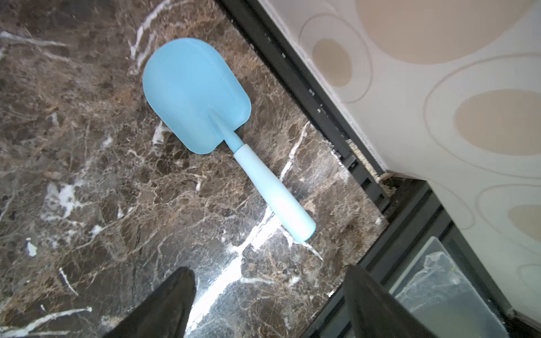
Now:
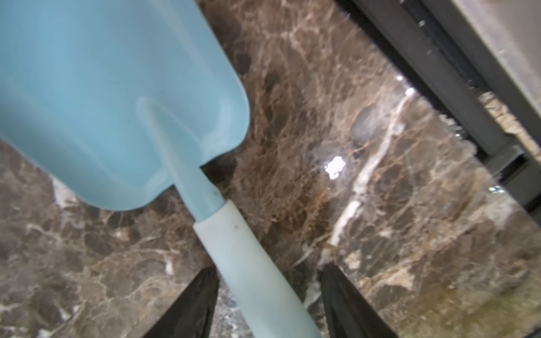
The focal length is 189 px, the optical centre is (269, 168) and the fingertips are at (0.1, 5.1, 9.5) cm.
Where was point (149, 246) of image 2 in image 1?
[191, 172]
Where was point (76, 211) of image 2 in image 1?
[160, 147]
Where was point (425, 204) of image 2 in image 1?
[316, 167]
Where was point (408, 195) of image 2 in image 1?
[310, 162]
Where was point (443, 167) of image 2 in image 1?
[321, 152]
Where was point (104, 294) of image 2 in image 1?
[153, 200]
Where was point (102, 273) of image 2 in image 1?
[158, 185]
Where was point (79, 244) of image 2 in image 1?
[153, 165]
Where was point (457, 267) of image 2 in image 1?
[332, 202]
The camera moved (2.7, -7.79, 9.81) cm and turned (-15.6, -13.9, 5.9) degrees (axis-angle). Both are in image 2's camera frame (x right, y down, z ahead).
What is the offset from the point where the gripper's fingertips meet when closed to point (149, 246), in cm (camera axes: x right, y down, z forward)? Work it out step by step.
Same point in image 1: (191, 172)
Lens distortion: small
Without the rotation = (191, 172) rotated by (15.6, 13.9, -5.9) degrees = (238, 126)
Disparity in y = 126 - 246 = -120 px
Pixels from centre = 126 - 168 = -42 px
Depth = (focal length * move down - pixels from centre * move ahead) / disparity = (189 * (-7.79) - (-42) * 9.81) / (-120) = (-1472.31 - (-412.02)) / (-120) = -1060.29 / (-120) = 8.8 cm
Right of the camera: about -5.6 cm
Down from the camera: about 3.4 cm
Offset = (right, down, depth) - fingertips = (-5.6, 3.4, 8.8) - (0.1, 5.1, 9.5) = (-5.7, -1.7, -0.7) cm
Between the fingers? no
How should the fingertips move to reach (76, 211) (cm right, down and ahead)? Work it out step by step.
Same point in image 1: (160, 147)
Lens distortion: small
Without the rotation = (160, 147) rotated by (15.6, 13.9, -5.9) degrees = (206, 106)
Disparity in x = 206 - 76 = 130 px
Pixels from centre = 206 - 269 = -63 px
Depth = (focal length * move right - pixels from centre * move ahead) / disparity = (189 * 2.7 - (-63) * 9.81) / 130 = (510.3 - (-618.03)) / 130 = 1128.33 / 130 = 8.7 cm
Right of the camera = (x - centre x) * depth / focal length = (76 - 269) * 8.7 / 189 = -8.9 cm
Down from the camera = (y - centre y) * depth / focal length = (211 - 168) * 8.7 / 189 = 2.0 cm
Offset = (right, down, depth) - fingertips = (-8.9, 2.0, 8.7) - (0.1, 5.1, 9.5) = (-9.0, -3.1, -0.8) cm
Between the fingers? no
